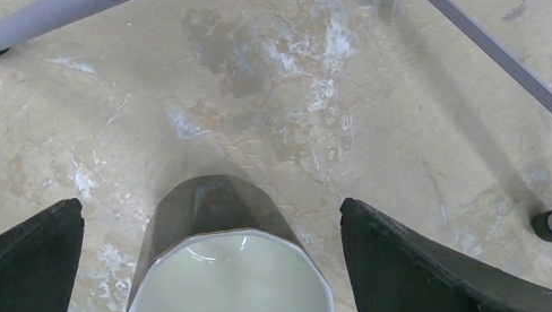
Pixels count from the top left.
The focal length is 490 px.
**What depth does the camera see point x=463, y=259 at? (in m) Roughly is fine.**
0.10 m

**How much further from the lens than point x=279, y=260 is point x=475, y=139? (in m) Roughly is fine.**
0.12 m

**depth of point x=436, y=46
(in m) Roughly is fine.**
0.30 m

**I'd like the distance from the camera to point x=399, y=93. (in m) Roughly is fine.**
0.31 m

**How far off is point x=188, y=131 from point x=399, y=93? (in m) Roughly is fine.**
0.13 m

**Length of the straight line joining point x=463, y=259 and point x=436, y=46? (in m) Roughly is fine.**
0.23 m

